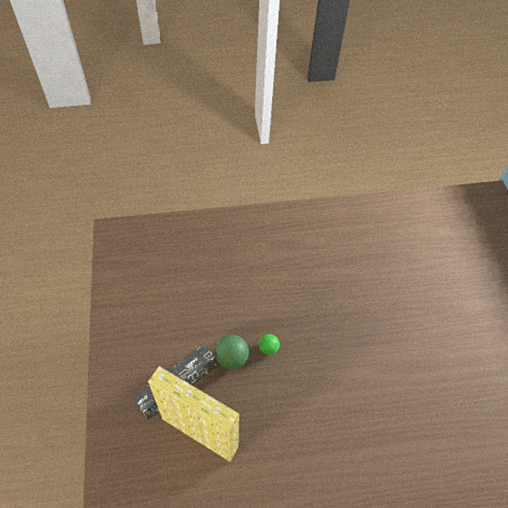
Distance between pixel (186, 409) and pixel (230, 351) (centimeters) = 21.1
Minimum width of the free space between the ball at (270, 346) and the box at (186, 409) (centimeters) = 19.1
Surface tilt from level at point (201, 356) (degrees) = 0
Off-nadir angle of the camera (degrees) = 34
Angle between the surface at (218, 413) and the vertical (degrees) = 90
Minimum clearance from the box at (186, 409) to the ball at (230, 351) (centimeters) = 11.7
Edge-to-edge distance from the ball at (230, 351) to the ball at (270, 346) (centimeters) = 2.8
